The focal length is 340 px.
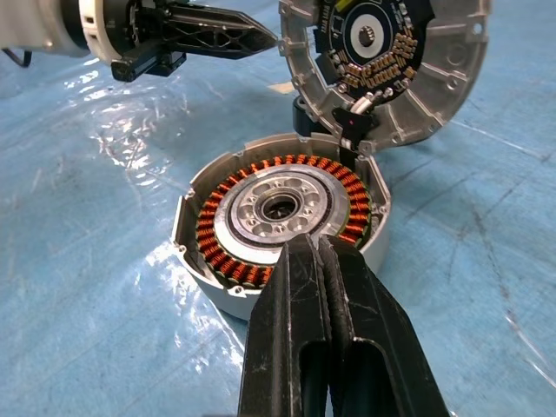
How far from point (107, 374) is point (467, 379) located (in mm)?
141

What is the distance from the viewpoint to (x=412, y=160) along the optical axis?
188 mm

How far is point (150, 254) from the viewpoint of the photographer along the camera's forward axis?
0.188 m

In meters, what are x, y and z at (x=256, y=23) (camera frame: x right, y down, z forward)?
(-0.010, -0.121, 0.219)

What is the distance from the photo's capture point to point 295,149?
178 millimetres

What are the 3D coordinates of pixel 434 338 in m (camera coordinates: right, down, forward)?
(0.059, 0.047, 0.123)

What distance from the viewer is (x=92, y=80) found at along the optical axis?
16.01 inches

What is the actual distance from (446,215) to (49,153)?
0.322 meters

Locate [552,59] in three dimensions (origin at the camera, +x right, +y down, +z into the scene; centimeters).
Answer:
(18.1, -9.8, 21.7)

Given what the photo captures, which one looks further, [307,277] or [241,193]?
[241,193]

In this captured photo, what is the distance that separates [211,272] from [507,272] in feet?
0.388

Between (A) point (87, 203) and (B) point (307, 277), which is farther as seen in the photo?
(A) point (87, 203)

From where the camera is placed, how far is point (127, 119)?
12.27 inches

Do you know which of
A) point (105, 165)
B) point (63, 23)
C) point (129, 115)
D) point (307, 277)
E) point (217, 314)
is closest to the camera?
point (307, 277)

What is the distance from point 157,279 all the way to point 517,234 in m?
0.167

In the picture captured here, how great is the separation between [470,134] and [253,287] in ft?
0.496

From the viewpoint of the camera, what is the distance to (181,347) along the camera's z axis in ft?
0.478

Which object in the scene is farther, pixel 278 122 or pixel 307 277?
pixel 278 122

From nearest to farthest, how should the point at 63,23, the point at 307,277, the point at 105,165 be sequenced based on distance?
the point at 307,277, the point at 63,23, the point at 105,165

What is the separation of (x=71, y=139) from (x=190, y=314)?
0.796 feet

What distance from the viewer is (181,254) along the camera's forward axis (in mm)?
137

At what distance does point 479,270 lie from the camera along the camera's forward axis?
136 mm

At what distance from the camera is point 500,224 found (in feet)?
0.483
